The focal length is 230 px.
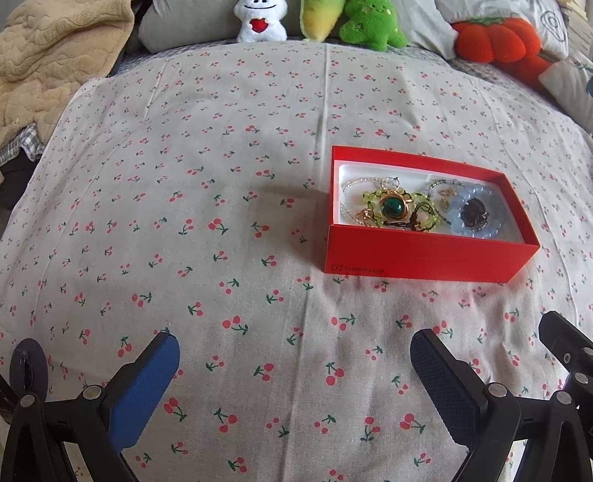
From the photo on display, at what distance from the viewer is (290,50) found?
15.52 inches

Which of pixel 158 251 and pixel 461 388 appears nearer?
pixel 461 388

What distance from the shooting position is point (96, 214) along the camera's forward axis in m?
0.251

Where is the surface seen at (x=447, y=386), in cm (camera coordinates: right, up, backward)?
(5.1, -4.6, -7.4)

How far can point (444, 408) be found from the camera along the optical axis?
0.073m

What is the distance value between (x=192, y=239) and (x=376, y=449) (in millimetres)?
215

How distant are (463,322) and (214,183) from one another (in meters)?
0.263

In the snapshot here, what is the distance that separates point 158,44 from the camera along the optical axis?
571 millimetres

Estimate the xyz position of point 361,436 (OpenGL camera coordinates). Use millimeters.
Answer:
(41, -119, -142)

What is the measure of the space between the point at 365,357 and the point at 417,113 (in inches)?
13.39

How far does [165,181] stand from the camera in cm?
27.0

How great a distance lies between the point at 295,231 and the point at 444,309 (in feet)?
0.466

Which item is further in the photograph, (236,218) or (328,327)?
(236,218)

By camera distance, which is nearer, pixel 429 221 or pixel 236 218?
pixel 429 221

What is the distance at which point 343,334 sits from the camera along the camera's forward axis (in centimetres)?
18.8

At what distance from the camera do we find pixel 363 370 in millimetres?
172

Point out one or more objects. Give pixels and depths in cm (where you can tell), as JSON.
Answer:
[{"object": "red box", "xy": [418, 260], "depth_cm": 19.0}, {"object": "green-stone pendant", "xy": [392, 207], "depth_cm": 19.4}, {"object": "pale blue bead bracelet", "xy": [463, 225]}]

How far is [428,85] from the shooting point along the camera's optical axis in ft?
1.195
